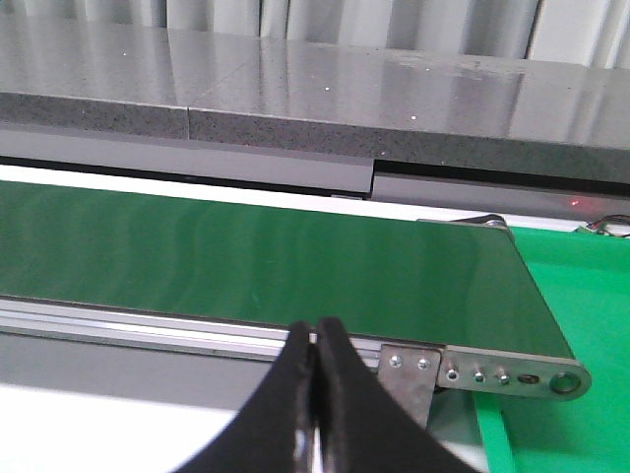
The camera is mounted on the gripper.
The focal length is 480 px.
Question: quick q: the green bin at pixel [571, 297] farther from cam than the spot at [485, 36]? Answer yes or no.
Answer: No.

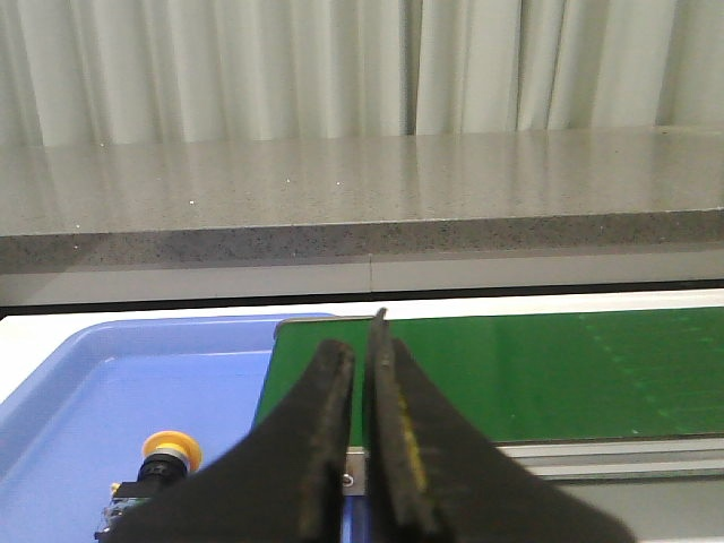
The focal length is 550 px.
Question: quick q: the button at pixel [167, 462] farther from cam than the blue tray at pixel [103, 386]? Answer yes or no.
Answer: No.

